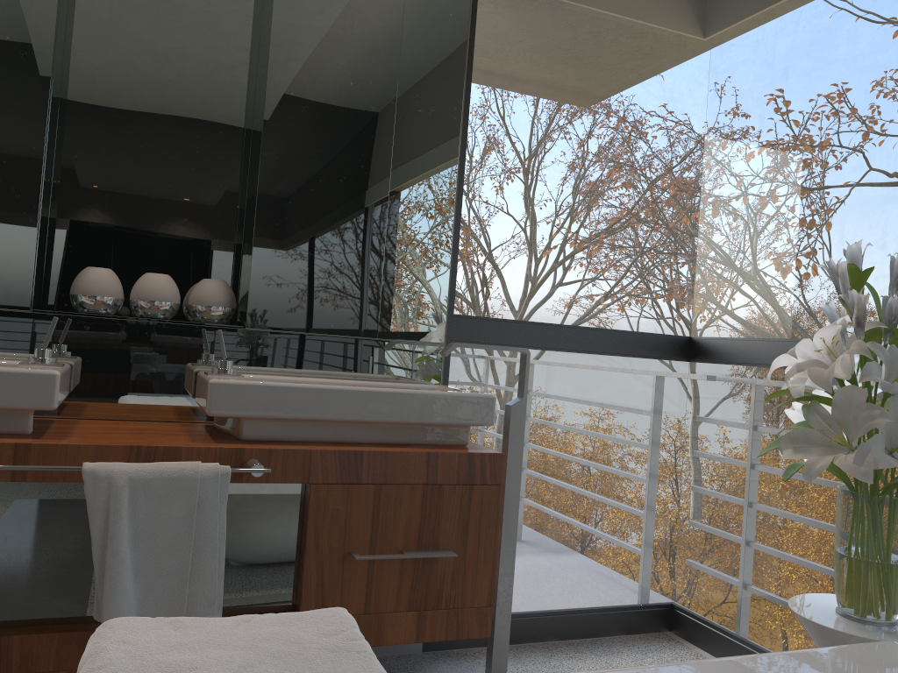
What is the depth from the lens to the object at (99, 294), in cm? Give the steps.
Opposite edges: (69, 291), (123, 291)
Physical size across the view ≈ 15.1 cm
Size in the image = 123 - 69 = 54 px
Focal length ≈ 780 px
Distance = focal length · physical size / size in the image = 780 · 15.1 / 54 = 218.1 cm
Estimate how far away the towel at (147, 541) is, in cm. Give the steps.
Opposite edges: (156, 462), (156, 616)
Physical size across the view ≈ 32.3 cm
Size in the image = 616 - 462 = 154 px
Distance = focal length · physical size / size in the image = 780 · 32.3 / 154 = 163.6 cm
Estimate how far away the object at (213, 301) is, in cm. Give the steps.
Opposite edges: (183, 301), (236, 301)
Physical size across the view ≈ 15.4 cm
Size in the image = 236 - 183 = 53 px
Distance = focal length · physical size / size in the image = 780 · 15.4 / 53 = 226.6 cm
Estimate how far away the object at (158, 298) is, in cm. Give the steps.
Opposite edges: (129, 298), (180, 298)
Physical size across the view ≈ 14.6 cm
Size in the image = 180 - 129 = 51 px
Distance = focal length · physical size / size in the image = 780 · 14.6 / 51 = 223.3 cm
